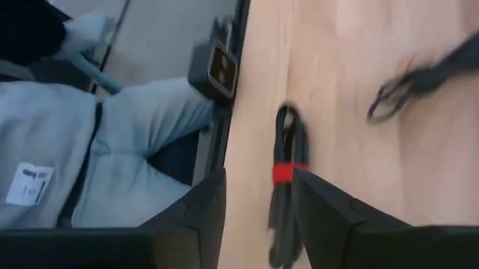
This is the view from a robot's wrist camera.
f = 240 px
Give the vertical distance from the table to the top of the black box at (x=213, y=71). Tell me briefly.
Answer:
Its top is 5.3 centimeters up.
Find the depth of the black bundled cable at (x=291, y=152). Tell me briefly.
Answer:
19.6 centimeters.
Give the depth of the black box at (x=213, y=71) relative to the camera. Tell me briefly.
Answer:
Around 23.0 centimeters.
